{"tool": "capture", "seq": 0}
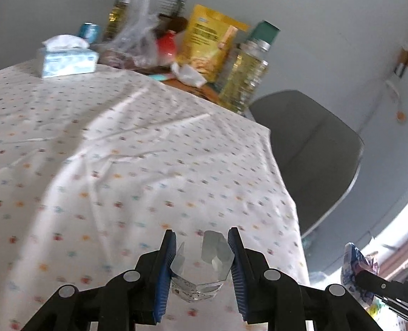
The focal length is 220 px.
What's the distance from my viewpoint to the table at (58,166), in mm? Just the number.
203
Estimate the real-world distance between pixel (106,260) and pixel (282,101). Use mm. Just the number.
799
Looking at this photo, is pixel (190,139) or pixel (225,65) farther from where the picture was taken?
pixel (225,65)
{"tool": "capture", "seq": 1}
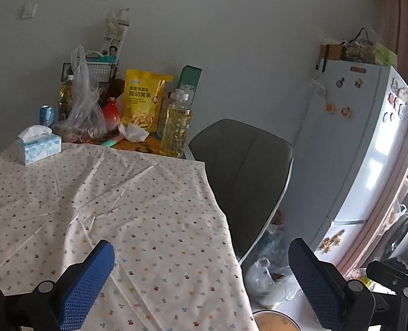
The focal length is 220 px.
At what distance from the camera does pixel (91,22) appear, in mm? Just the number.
851
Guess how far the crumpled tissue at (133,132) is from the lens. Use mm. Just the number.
880
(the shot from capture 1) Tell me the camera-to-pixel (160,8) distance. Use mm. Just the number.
898
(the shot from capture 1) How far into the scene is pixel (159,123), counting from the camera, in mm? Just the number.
998
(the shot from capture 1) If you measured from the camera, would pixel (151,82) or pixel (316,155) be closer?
pixel (151,82)
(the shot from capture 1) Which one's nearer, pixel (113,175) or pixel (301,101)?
pixel (113,175)
